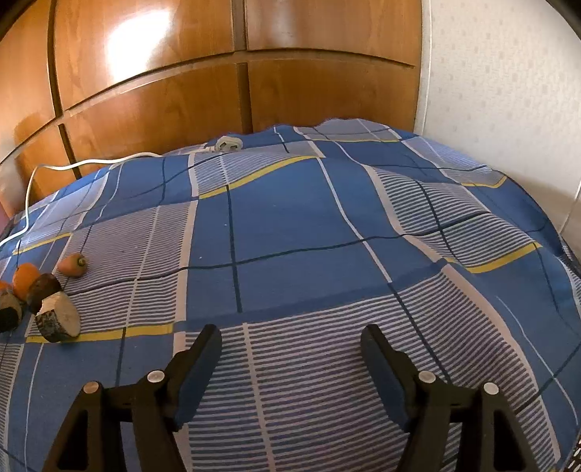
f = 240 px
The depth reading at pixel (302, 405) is 8.9 centimetres.
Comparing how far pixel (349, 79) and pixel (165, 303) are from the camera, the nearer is pixel (165, 303).
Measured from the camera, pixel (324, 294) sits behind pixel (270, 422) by 6.1 centimetres.
